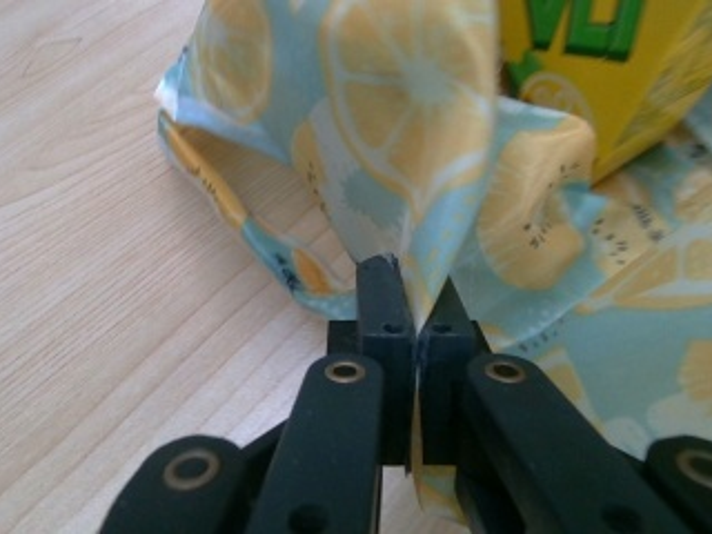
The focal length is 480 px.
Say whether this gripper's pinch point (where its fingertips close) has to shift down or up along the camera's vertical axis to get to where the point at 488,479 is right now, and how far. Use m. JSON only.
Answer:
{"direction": "down", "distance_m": 0.023}

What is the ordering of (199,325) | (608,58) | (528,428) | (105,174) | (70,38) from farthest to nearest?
(70,38) > (105,174) > (199,325) > (608,58) > (528,428)

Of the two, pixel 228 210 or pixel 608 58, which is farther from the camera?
pixel 228 210

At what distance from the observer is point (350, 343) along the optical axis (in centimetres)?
8.9

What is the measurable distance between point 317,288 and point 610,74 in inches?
4.21

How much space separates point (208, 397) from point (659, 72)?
0.157 meters

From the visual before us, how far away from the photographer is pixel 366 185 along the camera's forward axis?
0.355 ft

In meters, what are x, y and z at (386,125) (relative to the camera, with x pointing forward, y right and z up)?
(0.097, 0.006, 0.028)

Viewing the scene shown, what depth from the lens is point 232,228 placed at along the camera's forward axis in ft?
0.562

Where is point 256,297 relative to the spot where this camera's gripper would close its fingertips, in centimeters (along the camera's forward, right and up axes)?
(5.3, -4.2, -0.3)

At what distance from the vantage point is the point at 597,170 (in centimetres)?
16.2

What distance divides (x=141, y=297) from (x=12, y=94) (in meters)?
0.128

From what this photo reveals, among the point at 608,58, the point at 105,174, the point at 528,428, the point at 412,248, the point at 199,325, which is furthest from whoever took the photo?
the point at 105,174

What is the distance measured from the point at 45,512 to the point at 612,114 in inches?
8.09

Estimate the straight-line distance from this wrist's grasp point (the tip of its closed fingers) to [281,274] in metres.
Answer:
0.058

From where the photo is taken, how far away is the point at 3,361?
163mm

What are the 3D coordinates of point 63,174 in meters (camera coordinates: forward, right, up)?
(0.194, -0.119, 0.038)

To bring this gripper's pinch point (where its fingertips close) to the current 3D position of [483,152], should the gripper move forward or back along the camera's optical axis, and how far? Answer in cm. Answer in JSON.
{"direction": "back", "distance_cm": 2.6}

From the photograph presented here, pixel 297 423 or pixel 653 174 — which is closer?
pixel 297 423

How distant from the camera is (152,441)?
0.149 m

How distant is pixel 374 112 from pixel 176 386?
0.361ft

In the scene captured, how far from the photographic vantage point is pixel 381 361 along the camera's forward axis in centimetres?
8.0

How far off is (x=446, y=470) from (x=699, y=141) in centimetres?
16.2

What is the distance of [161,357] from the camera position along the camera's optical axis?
160 millimetres

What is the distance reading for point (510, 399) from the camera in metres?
0.065

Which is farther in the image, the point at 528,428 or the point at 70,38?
the point at 70,38

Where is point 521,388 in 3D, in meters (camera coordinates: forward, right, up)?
(0.068, 0.023, -0.017)
